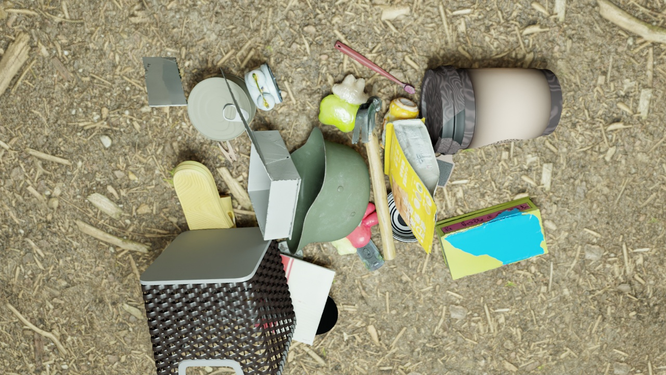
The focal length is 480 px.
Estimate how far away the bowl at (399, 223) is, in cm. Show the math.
Edge pixels: (388, 193), (414, 242)
True span across the line of sight ≈ 12.2 cm
Span in the image = √((414 - 388)² + (242 - 193)²) = 55 px
Depth = focal length · true span / span in the image = 480 · 12.2 / 55 = 106.5 cm
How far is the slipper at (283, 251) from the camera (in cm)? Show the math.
Edge pixels: (228, 280), (286, 240)
True span across the line of sight ≈ 16.7 cm
Span in the image = √((286 - 228)² + (280 - 240)²) = 70 px
Depth = focal length · true span / span in the image = 480 · 16.7 / 70 = 114.5 cm
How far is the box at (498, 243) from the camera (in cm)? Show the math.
Edge pixels: (442, 251), (542, 223)
True span across the line of sight ≈ 23.2 cm
Span in the image = √((542 - 442)² + (251 - 223)²) = 104 px
Depth = focal length · true span / span in the image = 480 · 23.2 / 104 = 107.1 cm
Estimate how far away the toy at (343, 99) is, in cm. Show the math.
Edge pixels: (352, 74), (328, 125)
True span across the line of sight ≈ 11.6 cm
Span in the image = √((352 - 328)² + (125 - 74)²) = 56 px
Depth = focal length · true span / span in the image = 480 · 11.6 / 56 = 99.4 cm
